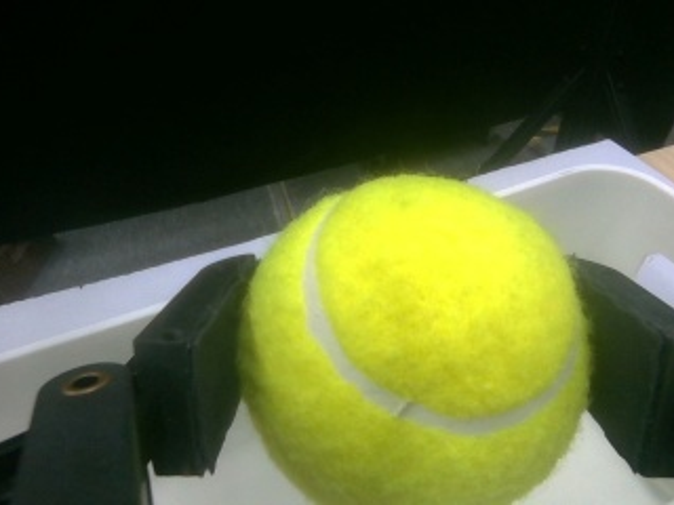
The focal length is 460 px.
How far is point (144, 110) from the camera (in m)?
0.904
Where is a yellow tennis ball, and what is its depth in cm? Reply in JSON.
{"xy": [415, 352], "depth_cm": 6.9}
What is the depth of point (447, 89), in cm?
110.8
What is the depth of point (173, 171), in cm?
102.8
